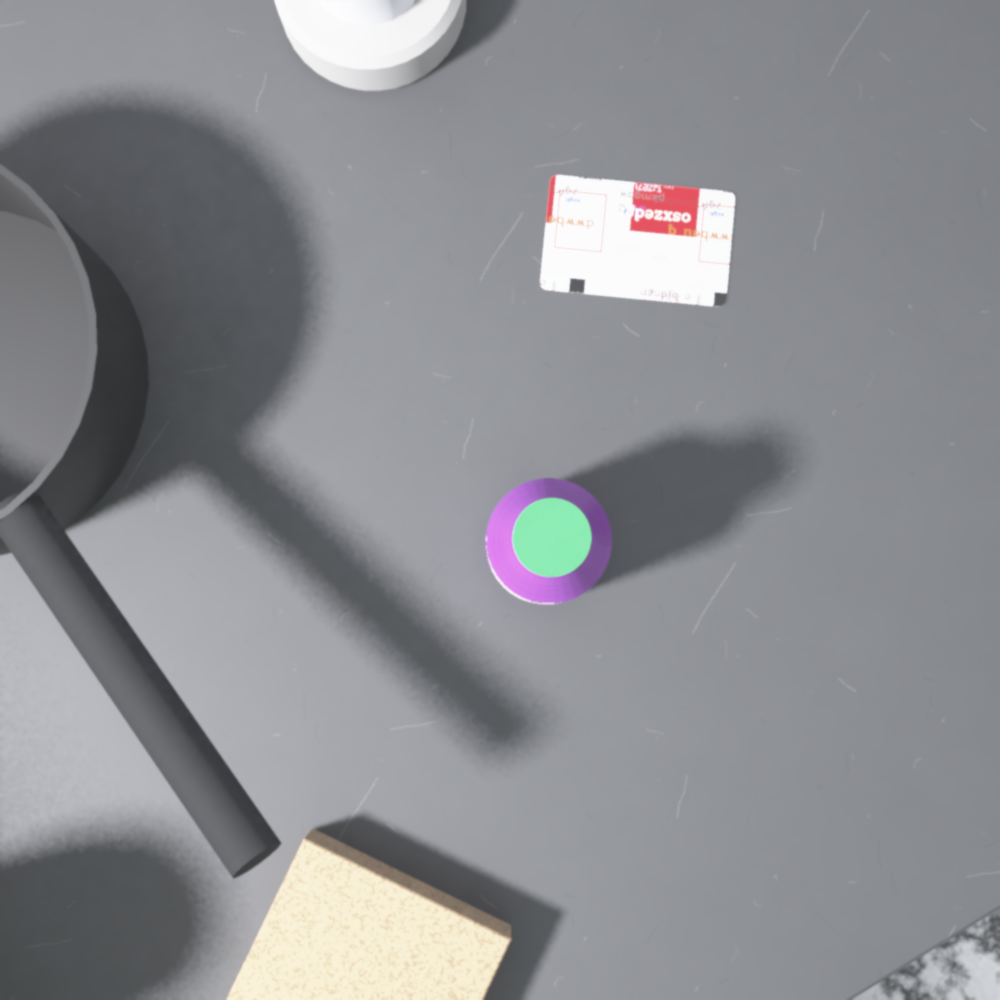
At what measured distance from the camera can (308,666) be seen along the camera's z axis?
653 millimetres

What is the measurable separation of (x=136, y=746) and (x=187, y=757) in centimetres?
12.7

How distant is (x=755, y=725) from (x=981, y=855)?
0.116 meters

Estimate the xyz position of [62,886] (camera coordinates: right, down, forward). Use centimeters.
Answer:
(-19.6, 17.4, 64.6)

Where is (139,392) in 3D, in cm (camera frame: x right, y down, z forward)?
(-16.2, -4.8, 64.5)

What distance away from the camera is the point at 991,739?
651mm

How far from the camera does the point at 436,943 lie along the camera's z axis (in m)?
0.616

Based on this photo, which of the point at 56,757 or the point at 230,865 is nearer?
the point at 230,865

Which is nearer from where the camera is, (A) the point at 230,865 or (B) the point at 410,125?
(A) the point at 230,865

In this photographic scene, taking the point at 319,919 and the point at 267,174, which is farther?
the point at 267,174

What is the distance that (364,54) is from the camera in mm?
637

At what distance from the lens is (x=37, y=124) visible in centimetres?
67.0

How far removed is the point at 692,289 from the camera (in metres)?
0.664

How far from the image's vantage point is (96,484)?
2.080 feet

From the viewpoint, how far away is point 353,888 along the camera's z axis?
2.026 ft

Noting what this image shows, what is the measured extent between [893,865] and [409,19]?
436 millimetres

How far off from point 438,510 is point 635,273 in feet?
0.467
